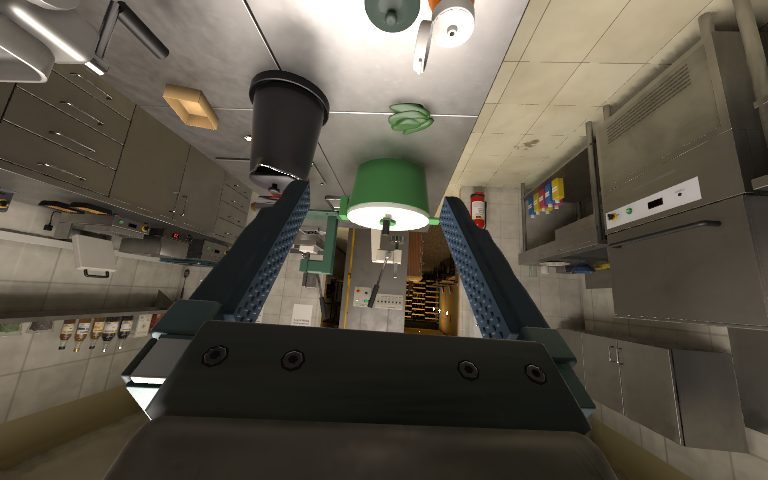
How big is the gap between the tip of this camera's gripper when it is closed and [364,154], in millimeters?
756

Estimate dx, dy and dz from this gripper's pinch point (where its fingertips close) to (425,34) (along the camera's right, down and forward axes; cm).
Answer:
(4.0, -15.3, 6.6)

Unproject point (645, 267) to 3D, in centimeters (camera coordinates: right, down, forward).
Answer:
(132.2, 13.9, 136.3)

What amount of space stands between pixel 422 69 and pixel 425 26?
0.104ft

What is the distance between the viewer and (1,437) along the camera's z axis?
1.740 metres

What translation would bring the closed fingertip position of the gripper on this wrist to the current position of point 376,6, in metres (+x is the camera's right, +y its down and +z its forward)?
(-0.007, -0.329, 0.241)

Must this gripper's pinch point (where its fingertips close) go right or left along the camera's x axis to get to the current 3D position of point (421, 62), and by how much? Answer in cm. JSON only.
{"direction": "right", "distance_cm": 3.8}

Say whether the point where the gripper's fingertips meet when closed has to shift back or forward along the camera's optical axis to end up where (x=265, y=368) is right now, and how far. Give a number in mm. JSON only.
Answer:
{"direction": "back", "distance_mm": 114}

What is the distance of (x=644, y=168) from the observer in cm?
140.3

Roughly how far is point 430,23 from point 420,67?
0.109 ft

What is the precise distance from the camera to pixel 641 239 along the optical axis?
1325mm

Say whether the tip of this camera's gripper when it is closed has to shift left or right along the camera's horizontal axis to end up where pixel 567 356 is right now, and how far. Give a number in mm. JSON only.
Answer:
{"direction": "right", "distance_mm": 55}

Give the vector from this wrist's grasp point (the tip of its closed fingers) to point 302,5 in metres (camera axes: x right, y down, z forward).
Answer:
(-0.126, -0.352, 0.266)

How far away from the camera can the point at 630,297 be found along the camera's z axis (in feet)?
4.726

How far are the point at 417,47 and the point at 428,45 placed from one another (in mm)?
39

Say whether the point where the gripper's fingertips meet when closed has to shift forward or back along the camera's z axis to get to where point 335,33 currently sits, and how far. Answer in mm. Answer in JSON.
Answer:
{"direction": "forward", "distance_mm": 309}

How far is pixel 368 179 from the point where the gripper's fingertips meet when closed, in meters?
0.739

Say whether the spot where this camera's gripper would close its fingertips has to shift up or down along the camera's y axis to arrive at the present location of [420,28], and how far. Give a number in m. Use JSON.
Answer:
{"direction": "up", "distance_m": 0.159}

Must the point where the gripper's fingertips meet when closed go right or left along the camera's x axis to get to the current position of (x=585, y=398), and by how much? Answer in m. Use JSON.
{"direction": "right", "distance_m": 0.054}

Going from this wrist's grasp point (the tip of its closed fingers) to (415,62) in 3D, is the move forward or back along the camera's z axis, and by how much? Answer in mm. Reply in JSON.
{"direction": "forward", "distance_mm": 81}
